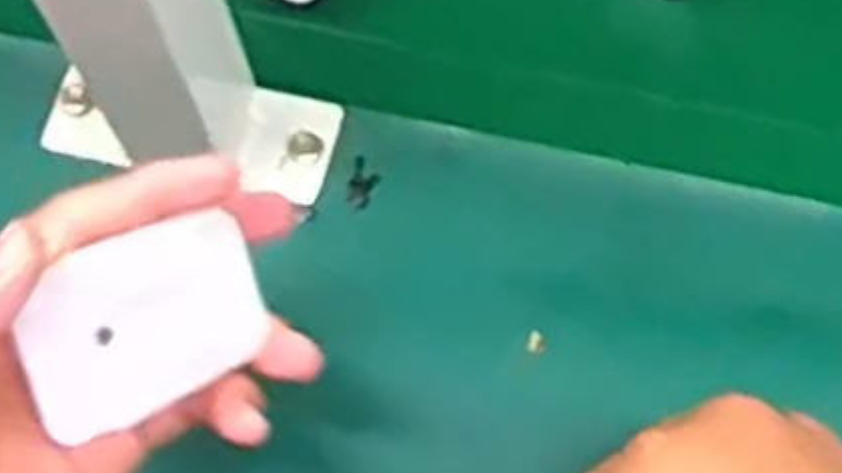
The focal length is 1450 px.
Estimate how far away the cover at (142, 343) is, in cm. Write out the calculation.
Endpoints: (20, 369), (259, 286)
Real size ≈ 6.4 cm
Size in the image = sqrt((259 - 20)^2 + (369 - 286)^2) = 253 px
Depth = focal length * real size / size in the image = 1450 * 6.4 / 253 = 36.7 cm
